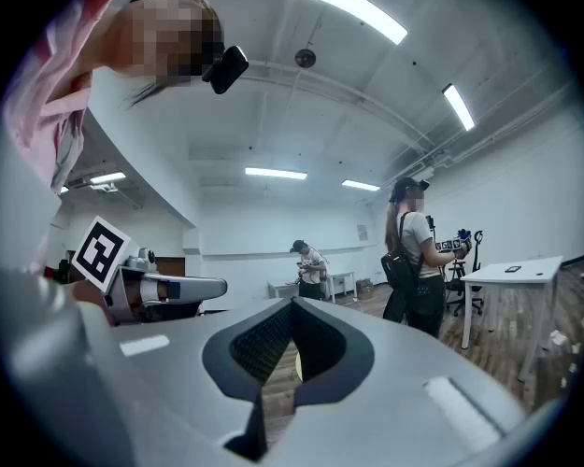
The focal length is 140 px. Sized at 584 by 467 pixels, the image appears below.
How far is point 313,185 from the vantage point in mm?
3907

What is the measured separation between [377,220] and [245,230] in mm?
4266

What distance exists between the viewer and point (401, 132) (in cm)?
199.2

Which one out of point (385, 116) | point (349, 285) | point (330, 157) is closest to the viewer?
point (385, 116)

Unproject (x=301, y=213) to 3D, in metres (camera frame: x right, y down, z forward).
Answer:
(0.266, -0.574, 3.989)

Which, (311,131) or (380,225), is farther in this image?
(380,225)

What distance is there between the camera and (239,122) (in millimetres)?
1916

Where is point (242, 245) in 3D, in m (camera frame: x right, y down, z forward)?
(-1.230, 0.291, 3.403)

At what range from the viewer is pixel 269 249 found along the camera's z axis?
3.558m

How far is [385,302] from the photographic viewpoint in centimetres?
259.9

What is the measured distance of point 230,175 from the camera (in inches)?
119.18

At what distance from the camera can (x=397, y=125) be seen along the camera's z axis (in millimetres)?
1958

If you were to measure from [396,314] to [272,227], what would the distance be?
329.9 cm

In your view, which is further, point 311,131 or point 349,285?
point 349,285

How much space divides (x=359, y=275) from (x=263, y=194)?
3.777 meters

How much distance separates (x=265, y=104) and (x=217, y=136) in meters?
1.081

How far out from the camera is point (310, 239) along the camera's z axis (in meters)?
3.909

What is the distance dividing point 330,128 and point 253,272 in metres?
3.535

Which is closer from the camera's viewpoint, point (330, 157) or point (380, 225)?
point (330, 157)

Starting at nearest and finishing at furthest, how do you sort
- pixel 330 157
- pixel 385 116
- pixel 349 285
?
pixel 385 116, pixel 330 157, pixel 349 285

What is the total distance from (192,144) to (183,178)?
0.700 metres

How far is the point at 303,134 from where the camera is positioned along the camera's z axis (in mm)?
2286

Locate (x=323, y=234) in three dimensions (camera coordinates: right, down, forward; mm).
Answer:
(924, 41, 4047)
